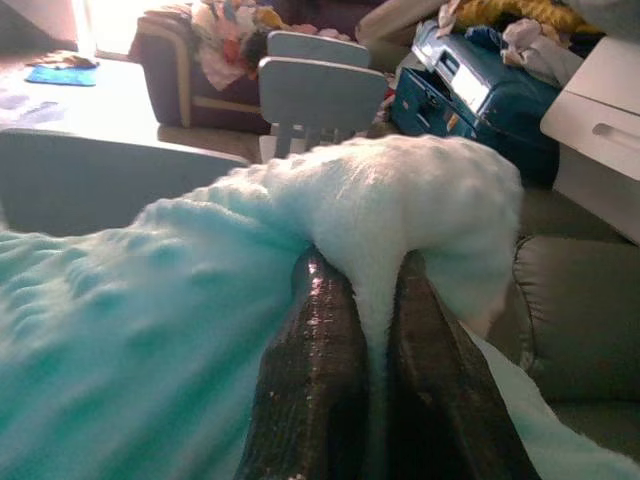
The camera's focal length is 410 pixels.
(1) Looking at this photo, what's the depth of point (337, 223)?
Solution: ~7.9 centimeters
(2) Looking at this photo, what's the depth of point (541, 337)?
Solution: ~53.8 centimeters
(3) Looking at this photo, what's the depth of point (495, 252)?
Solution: ~11.5 centimeters
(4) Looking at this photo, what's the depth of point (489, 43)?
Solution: ~102.1 centimeters
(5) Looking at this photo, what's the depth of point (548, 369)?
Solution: ~52.8 centimeters
